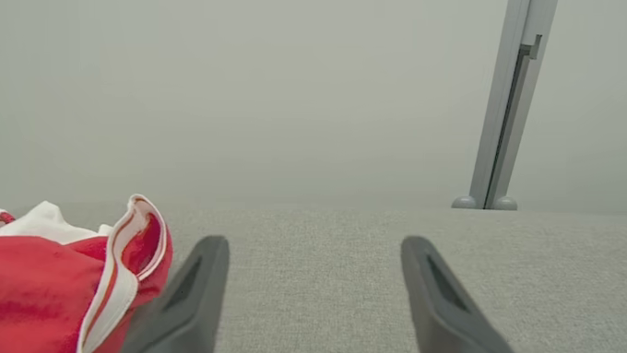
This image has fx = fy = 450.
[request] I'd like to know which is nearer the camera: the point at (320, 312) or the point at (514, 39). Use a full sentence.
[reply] Checking the point at (320, 312) against the point at (514, 39), the one with less depth is the point at (320, 312).
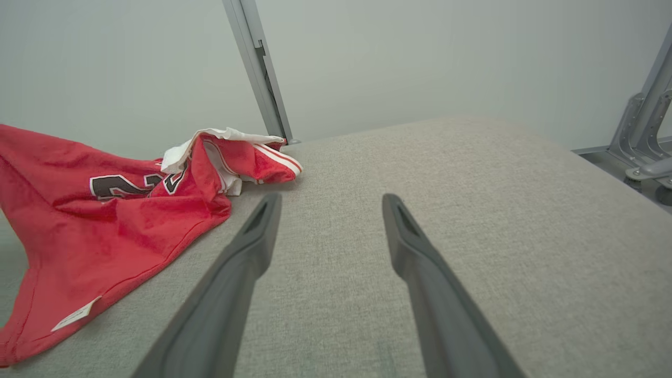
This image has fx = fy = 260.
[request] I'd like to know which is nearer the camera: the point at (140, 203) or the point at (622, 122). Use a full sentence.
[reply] Checking the point at (140, 203) against the point at (622, 122), the one with less depth is the point at (140, 203).
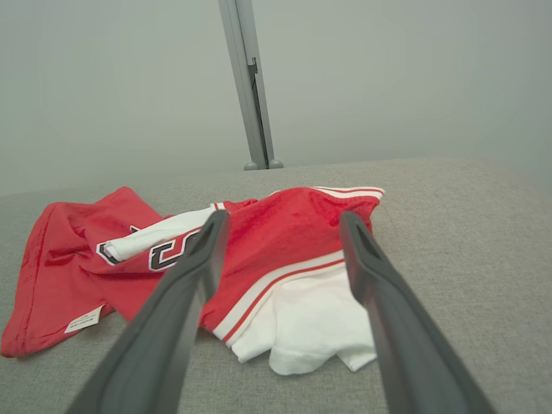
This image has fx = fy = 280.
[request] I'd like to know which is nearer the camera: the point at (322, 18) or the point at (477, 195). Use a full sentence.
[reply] Checking the point at (322, 18) against the point at (477, 195), the one with less depth is the point at (477, 195).
